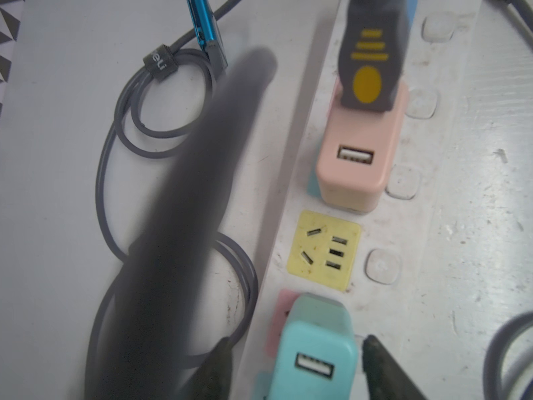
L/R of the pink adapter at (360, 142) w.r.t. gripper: right
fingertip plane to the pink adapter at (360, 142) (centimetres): 3.2
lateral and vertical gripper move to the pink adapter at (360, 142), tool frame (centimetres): right 3.0 and up 7.1
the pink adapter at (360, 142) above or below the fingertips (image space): above
